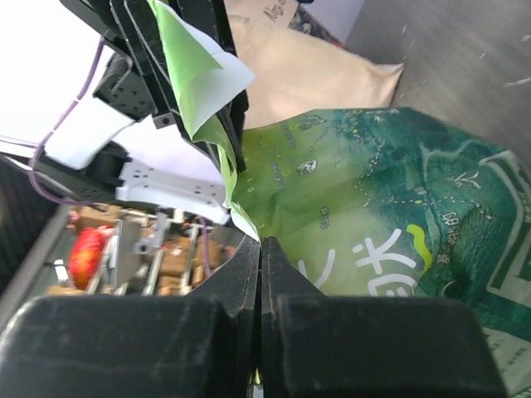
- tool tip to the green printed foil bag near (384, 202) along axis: 0.023 metres
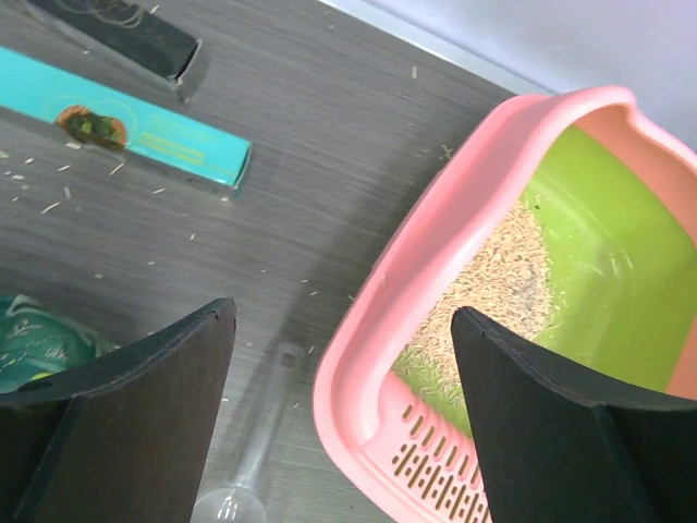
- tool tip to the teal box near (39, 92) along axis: 0.199 metres
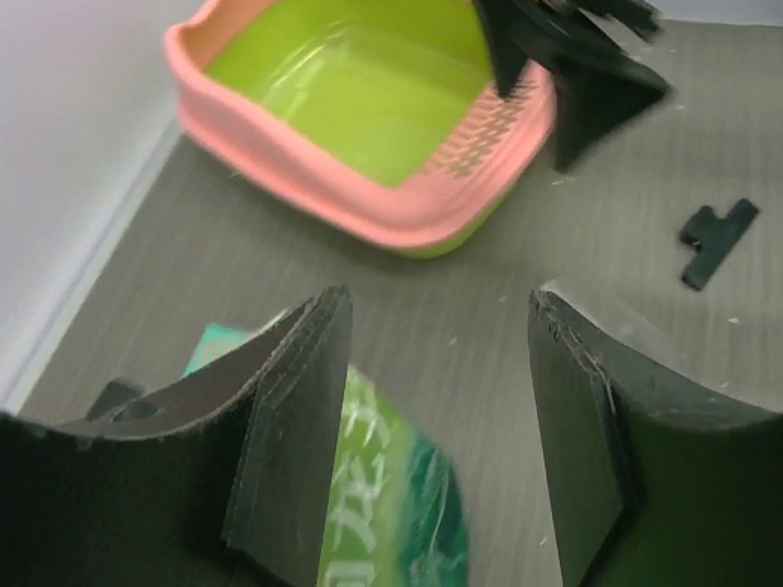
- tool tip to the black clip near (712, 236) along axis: 0.241 metres
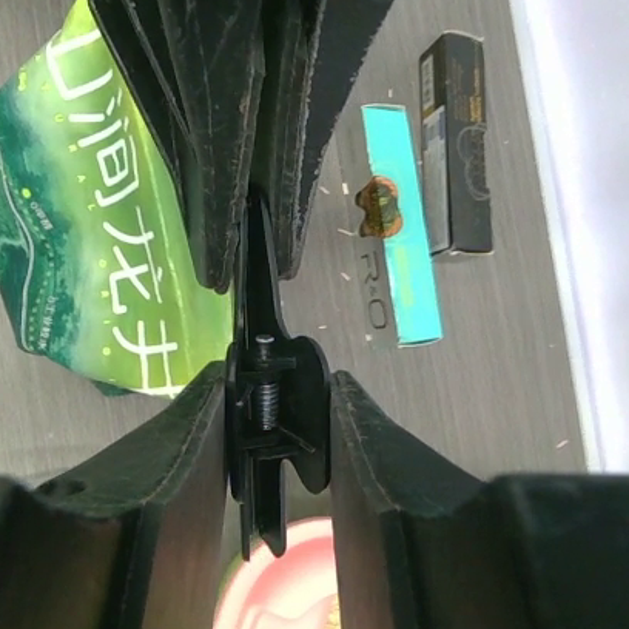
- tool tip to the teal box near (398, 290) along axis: 0.223 metres
